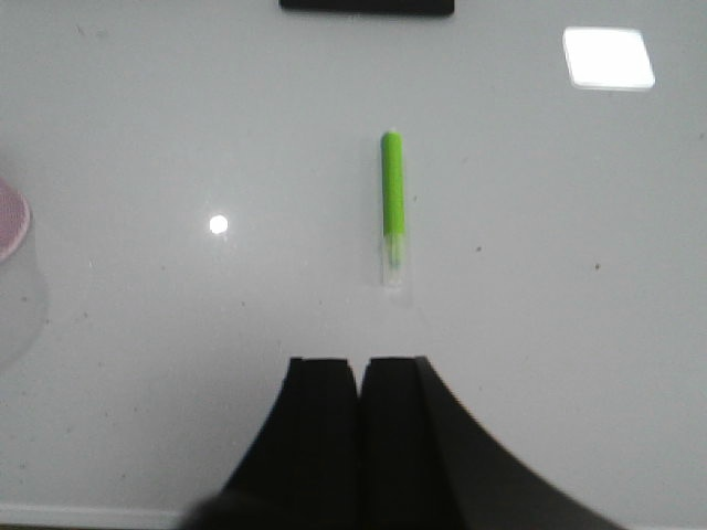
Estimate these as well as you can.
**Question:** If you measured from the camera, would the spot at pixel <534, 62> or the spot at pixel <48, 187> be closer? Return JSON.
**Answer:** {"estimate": "spot at pixel <48, 187>"}

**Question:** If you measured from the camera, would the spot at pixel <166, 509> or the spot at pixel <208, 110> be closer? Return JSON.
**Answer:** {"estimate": "spot at pixel <166, 509>"}

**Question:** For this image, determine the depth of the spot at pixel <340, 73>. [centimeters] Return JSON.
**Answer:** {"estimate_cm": 46.8}

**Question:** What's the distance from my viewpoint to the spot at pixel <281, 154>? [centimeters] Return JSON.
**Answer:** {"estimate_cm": 42.6}

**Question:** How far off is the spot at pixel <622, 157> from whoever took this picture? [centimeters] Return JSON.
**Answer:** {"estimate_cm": 42.7}

